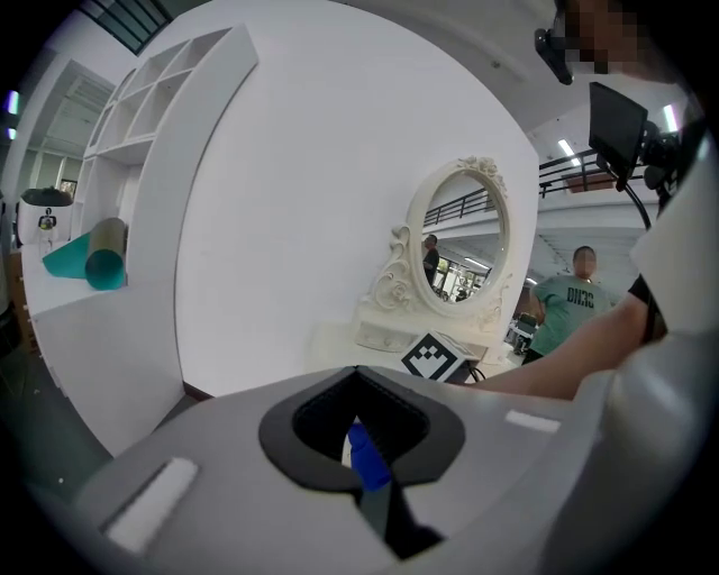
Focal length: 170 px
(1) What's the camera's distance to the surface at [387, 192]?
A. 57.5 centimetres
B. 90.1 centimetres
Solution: A
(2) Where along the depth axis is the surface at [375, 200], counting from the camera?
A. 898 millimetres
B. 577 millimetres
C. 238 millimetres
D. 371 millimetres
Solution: B
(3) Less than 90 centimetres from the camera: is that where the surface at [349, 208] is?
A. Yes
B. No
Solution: A
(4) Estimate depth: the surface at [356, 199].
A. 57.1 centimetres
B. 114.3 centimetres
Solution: A
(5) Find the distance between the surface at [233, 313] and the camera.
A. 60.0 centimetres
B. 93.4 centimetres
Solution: A
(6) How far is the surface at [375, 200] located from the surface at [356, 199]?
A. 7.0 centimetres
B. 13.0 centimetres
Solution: A
